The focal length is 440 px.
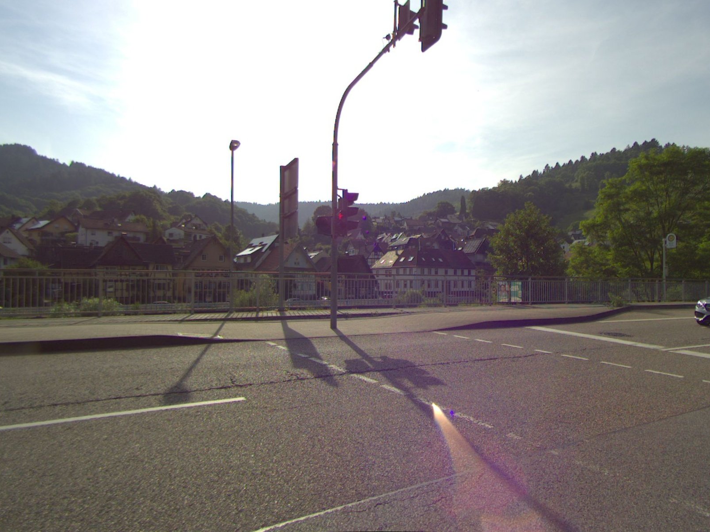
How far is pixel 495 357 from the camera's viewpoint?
7241mm

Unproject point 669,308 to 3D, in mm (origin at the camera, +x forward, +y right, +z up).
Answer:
(17718, 13392, -1762)

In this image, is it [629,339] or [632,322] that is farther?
[632,322]

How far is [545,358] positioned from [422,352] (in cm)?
213

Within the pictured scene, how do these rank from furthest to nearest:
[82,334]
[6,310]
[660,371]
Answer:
[6,310]
[82,334]
[660,371]

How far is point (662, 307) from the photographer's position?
18.8 metres

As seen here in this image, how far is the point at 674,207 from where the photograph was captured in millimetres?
26216

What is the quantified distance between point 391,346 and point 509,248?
1946 centimetres

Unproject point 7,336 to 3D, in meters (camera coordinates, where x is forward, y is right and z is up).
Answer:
(8.05, -6.03, -1.18)

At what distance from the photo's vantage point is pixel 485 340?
9.10 m

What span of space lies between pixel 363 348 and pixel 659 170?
2848 cm

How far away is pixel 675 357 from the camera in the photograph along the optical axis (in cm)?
745

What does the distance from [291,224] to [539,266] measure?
16.9 metres

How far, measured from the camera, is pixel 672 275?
2552 centimetres

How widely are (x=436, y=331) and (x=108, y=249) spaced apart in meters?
68.1

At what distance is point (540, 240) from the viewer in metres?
24.9

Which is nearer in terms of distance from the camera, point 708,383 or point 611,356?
point 708,383

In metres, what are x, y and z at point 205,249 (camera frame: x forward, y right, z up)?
(76.18, -25.23, 2.72)

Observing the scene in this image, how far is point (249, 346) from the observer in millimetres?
8145

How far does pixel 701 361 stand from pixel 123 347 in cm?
1005

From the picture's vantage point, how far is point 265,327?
10.5m

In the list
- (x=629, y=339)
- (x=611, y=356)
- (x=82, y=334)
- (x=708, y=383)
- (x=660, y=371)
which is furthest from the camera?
(x=629, y=339)

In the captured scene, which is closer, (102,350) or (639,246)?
(102,350)
